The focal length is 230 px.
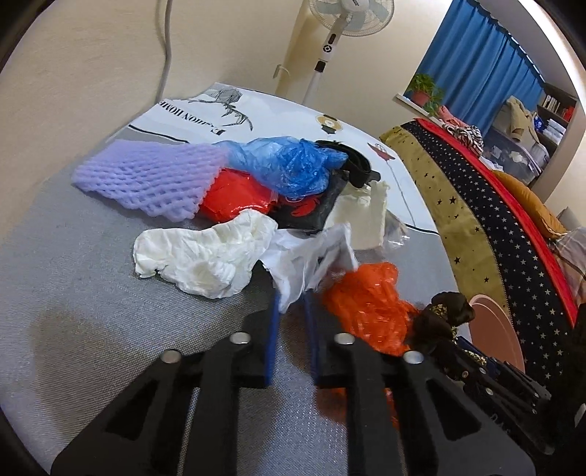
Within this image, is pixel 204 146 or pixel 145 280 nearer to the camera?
pixel 145 280

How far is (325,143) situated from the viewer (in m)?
0.228

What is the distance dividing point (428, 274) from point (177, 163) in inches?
11.22

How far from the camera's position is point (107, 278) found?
113 millimetres

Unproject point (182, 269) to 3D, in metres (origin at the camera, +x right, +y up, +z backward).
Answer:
(-0.069, -0.019, -0.129)

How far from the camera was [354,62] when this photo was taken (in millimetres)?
1062

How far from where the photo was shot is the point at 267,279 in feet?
0.533

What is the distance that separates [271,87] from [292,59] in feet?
0.971

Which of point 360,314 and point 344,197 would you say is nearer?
point 360,314

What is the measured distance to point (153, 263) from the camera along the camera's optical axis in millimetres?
126

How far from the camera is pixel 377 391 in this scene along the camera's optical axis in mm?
52

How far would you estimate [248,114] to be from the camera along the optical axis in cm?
36.4

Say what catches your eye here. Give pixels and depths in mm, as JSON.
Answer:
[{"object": "white plastic bag", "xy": [311, 256], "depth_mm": 131}]

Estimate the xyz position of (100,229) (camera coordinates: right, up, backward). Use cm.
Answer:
(-15.1, 0.8, -13.0)

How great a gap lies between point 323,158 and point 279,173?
4.5 centimetres

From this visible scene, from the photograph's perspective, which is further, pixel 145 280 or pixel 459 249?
pixel 459 249

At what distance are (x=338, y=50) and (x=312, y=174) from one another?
140.8 cm

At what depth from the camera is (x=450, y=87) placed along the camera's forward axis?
1.428 meters
